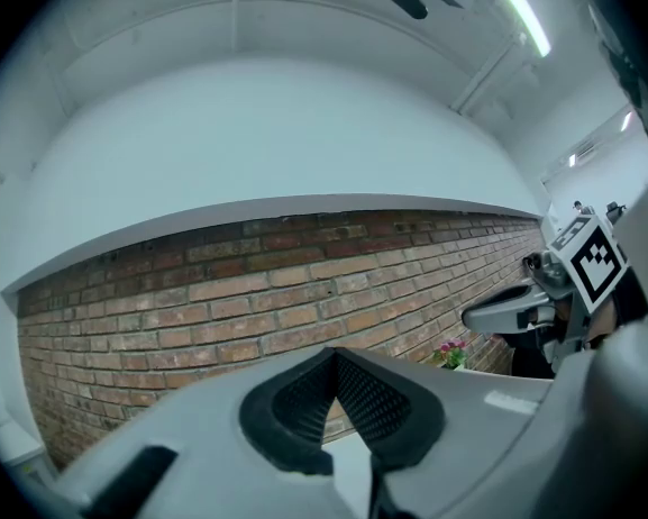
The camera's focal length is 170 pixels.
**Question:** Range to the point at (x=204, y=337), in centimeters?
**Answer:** 37.8 centimeters

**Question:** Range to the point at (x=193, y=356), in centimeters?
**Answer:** 35.3 centimeters

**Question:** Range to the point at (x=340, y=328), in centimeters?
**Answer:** 46.3 centimeters

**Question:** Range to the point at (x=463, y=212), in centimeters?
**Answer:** 78.5 centimeters

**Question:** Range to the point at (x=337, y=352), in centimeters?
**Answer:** 9.8 centimeters

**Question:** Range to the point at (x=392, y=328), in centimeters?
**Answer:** 49.4 centimeters

